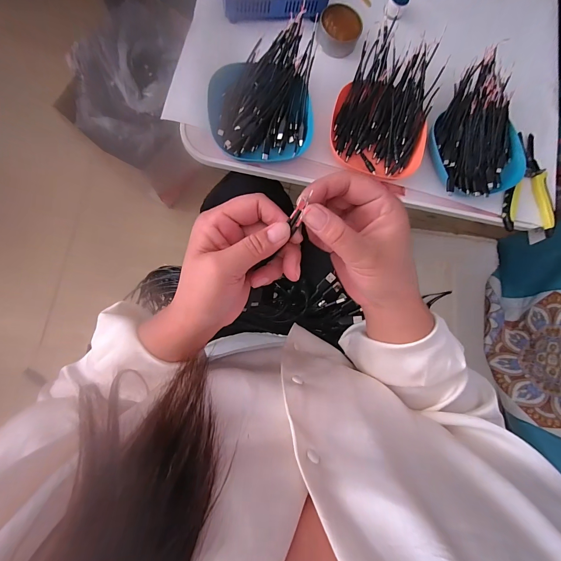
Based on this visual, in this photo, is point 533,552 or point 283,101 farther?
point 283,101

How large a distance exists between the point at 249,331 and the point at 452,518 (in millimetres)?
324

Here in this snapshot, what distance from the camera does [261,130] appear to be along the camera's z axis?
414 millimetres

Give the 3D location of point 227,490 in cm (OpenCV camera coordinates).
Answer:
(-3.2, 12.8, 18.4)

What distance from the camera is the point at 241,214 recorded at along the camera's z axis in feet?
0.748

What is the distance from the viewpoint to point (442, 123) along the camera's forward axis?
443mm

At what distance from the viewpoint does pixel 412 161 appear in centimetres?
44.3

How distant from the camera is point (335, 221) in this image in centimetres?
21.7

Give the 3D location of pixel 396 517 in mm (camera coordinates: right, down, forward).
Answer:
(68, 139, 180)

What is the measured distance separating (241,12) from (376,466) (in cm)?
55.9

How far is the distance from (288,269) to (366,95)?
0.347 meters

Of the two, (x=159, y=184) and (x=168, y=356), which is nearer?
(x=168, y=356)

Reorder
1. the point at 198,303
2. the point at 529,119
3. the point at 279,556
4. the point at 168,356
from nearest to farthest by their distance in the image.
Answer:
the point at 279,556, the point at 198,303, the point at 168,356, the point at 529,119

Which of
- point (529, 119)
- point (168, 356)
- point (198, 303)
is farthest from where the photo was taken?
point (529, 119)

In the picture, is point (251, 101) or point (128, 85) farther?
point (128, 85)

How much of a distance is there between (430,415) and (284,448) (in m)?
0.172

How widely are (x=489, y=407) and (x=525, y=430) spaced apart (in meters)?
0.527

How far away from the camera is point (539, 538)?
0.184m

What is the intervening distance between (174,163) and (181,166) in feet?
0.058

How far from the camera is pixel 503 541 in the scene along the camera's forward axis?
181mm

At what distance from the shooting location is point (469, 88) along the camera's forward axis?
0.442 meters

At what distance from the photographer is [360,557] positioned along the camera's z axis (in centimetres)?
16.2

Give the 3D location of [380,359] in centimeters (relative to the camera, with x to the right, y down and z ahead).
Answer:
(10.2, 8.0, 31.0)
